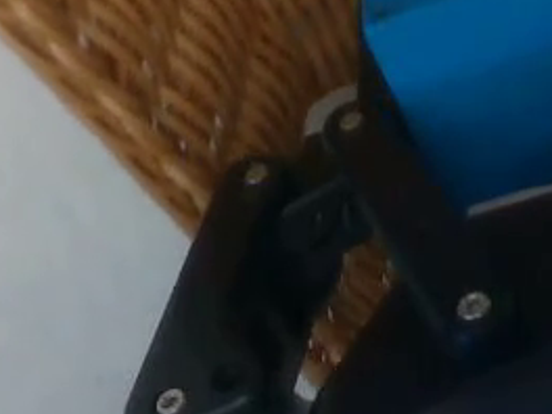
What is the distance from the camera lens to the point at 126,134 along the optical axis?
269 millimetres

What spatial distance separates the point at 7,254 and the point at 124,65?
138 millimetres

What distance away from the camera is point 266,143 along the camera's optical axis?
0.30m

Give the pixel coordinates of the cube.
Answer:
(519, 28)

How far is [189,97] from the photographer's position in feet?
0.92

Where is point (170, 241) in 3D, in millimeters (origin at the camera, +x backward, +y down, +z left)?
(-380, 10, 31)

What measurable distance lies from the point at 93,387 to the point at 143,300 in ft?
0.16

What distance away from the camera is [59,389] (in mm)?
430

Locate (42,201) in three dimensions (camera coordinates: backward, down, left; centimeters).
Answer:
(-37.2, -0.2, 6.6)

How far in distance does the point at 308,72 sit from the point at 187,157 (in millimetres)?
50

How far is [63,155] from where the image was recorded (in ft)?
1.18

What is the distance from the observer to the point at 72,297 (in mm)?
399

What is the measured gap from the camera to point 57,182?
366 millimetres

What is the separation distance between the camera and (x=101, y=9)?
261 mm
